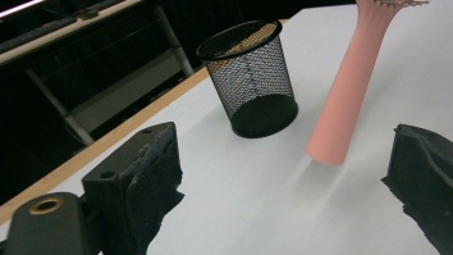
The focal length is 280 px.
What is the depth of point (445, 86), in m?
0.294
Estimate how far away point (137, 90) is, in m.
1.660
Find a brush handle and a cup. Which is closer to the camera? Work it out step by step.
Brush handle: pixel (326, 148), depth: about 20.5 cm
Cup: pixel (241, 54), depth: about 25.3 cm
Compare the depths: 20.5 < 25.3
Closer: brush handle
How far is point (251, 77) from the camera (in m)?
0.274
